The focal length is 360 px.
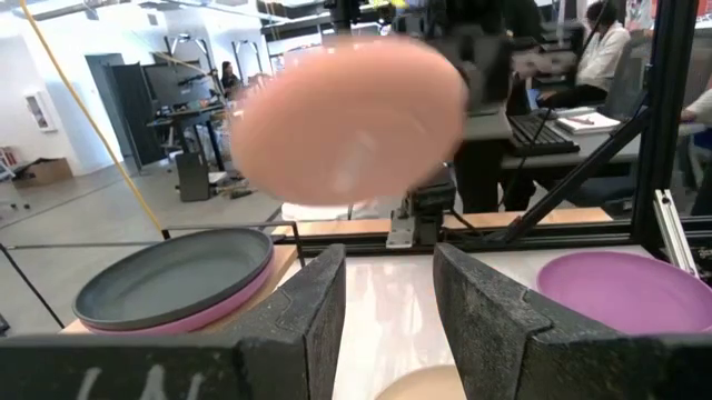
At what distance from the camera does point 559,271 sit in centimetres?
55.3

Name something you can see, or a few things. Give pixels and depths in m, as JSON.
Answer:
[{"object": "pinkish-purple plate", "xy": [211, 311], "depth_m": 0.322}]

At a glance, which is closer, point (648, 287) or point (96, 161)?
point (648, 287)

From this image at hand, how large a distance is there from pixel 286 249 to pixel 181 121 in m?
3.698

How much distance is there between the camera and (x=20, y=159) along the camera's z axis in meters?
4.713

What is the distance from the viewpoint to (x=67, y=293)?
227.7 cm

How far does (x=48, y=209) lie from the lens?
3975 mm

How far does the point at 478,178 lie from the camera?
972mm

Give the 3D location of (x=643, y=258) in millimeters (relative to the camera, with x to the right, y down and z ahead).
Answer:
(421, 80, 528)

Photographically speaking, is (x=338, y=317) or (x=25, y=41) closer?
(x=338, y=317)

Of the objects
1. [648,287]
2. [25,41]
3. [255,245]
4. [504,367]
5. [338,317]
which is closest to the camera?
[504,367]

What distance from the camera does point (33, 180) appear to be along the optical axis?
4.798 metres

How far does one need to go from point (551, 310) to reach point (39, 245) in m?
4.119

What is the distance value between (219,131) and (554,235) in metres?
3.927

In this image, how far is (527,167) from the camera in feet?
3.020

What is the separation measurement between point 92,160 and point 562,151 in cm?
601.3

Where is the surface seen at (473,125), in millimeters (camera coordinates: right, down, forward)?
(311, -217, 980)

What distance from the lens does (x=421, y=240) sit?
2.311 feet
